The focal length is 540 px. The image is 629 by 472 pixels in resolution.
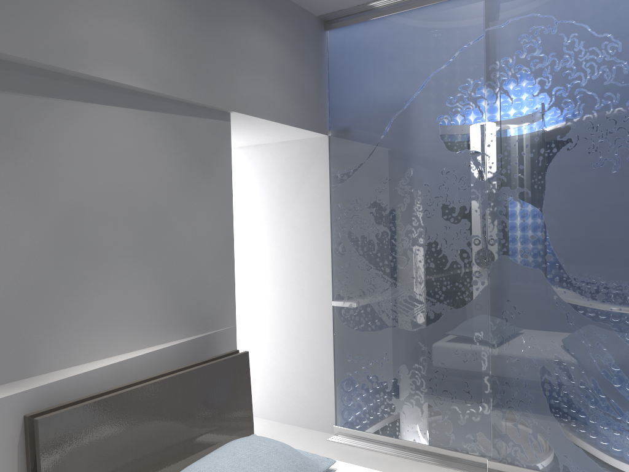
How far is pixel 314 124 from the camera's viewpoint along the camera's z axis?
3457 millimetres

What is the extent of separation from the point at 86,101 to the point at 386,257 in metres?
1.95

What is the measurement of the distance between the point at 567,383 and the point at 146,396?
2088 mm

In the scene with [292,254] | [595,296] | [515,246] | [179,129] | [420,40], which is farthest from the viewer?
[292,254]

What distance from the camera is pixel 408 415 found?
3335 mm

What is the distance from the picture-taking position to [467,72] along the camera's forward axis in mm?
3072

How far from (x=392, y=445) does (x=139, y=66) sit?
8.54 ft

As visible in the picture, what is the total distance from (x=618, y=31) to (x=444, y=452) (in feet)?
8.00

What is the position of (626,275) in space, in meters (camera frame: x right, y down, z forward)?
(1.52, 0.19, 2.65)

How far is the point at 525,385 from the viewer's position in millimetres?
2928

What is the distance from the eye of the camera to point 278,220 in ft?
12.7

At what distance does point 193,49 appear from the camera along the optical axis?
2.53 metres

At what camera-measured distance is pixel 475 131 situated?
3057 millimetres

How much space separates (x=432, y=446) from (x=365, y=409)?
47 centimetres

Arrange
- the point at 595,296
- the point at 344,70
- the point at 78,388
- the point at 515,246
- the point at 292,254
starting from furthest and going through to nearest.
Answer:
the point at 292,254 → the point at 344,70 → the point at 515,246 → the point at 595,296 → the point at 78,388

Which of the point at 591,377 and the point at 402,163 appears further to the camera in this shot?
the point at 402,163

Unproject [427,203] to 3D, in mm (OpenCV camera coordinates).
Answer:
(667, -195, 3225)

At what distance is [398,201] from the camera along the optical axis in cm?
332

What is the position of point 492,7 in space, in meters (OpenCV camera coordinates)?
(0.97, -1.24, 2.96)

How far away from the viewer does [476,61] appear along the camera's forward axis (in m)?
3.04

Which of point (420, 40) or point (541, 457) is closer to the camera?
point (541, 457)

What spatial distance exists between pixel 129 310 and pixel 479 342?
1910mm

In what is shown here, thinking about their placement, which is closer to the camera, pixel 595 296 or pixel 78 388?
pixel 78 388
